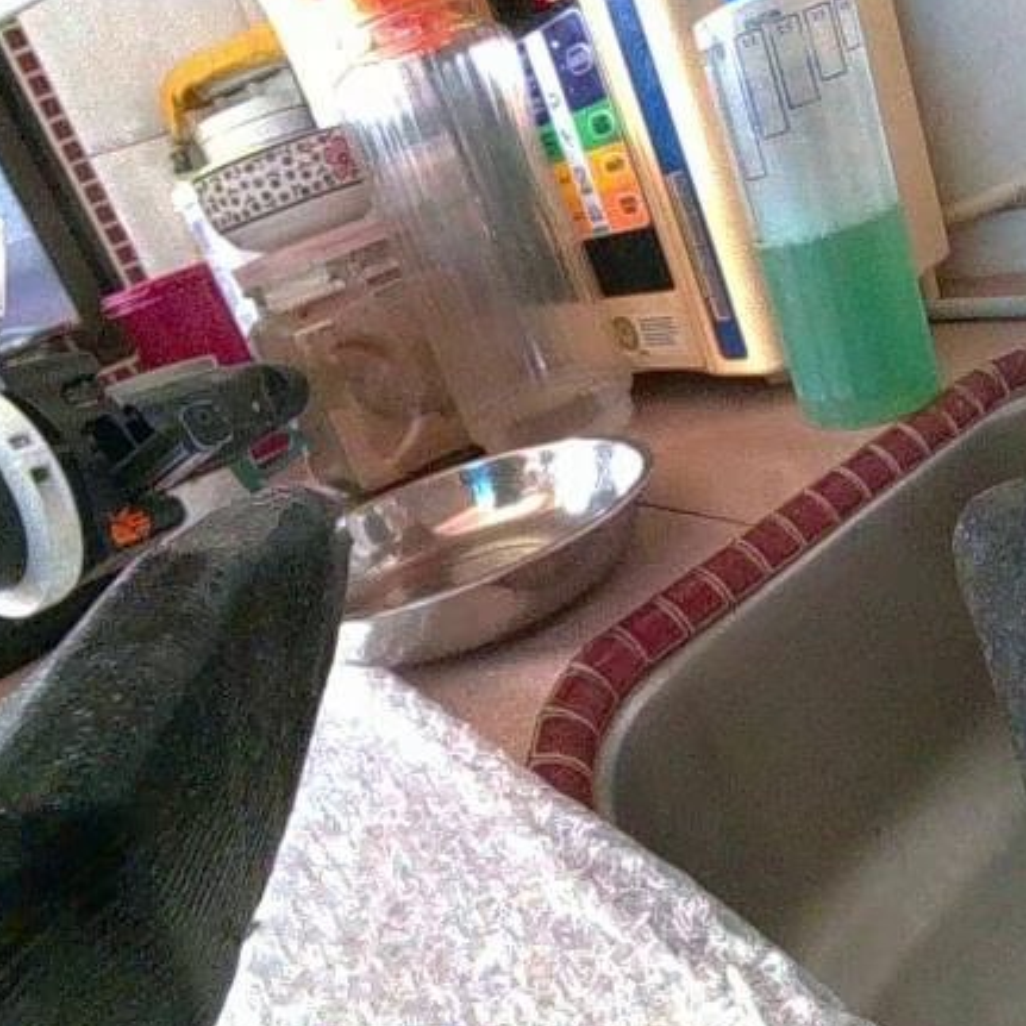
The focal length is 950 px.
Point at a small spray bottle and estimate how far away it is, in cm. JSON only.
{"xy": [786, 58], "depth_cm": 34.1}
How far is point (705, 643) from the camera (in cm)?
31.2
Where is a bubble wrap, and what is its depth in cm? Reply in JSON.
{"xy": [453, 910], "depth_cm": 18.9}
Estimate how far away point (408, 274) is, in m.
0.49
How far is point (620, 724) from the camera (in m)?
0.29
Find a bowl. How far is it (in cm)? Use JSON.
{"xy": [479, 548], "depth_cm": 41.5}
